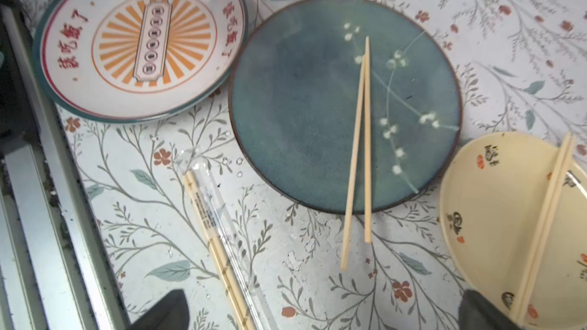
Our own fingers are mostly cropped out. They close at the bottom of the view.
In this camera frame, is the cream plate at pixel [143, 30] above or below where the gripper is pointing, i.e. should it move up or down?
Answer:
Up
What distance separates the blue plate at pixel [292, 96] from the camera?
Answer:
About 273 mm
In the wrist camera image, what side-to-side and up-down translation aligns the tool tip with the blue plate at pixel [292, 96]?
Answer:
Left: 33 mm / up: 9 mm
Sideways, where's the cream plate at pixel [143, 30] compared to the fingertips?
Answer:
Left: 196 mm
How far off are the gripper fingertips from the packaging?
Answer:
About 205 mm
